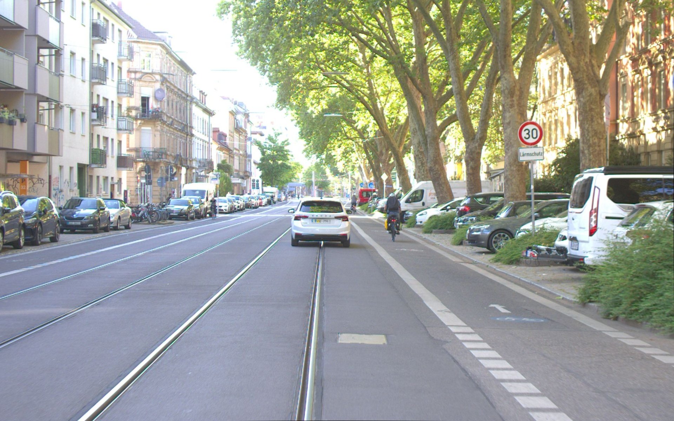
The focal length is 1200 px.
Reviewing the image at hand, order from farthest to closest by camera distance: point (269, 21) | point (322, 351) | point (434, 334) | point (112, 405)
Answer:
point (269, 21) > point (434, 334) > point (322, 351) > point (112, 405)

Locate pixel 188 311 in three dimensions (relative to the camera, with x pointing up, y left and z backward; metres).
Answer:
(-1.34, 1.88, -15.42)

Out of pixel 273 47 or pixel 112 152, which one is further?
pixel 112 152

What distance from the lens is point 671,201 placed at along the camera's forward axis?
19430 millimetres

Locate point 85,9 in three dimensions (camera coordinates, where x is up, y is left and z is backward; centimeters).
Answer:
(1181, 1503, -7265)

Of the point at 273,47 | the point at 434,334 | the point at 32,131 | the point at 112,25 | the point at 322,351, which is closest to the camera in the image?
the point at 322,351

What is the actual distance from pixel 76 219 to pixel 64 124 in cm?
2012

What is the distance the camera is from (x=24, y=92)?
55356mm

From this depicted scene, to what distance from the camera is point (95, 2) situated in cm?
7547

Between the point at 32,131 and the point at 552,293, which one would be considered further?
the point at 32,131

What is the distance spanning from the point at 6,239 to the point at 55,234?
611cm

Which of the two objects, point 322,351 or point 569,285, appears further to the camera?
point 569,285

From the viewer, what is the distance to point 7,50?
165 ft

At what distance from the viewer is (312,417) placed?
842 centimetres

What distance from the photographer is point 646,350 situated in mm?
12359

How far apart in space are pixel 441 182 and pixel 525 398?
59127mm

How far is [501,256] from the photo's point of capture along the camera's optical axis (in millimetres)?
28717

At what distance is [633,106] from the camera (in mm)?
68488

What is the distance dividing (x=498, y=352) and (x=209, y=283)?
8747 millimetres

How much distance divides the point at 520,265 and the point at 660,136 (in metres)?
37.3

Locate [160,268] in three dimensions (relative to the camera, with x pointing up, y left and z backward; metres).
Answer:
(-1.21, 3.41, -23.56)

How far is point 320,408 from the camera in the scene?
8.55 metres

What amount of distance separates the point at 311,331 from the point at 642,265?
499cm
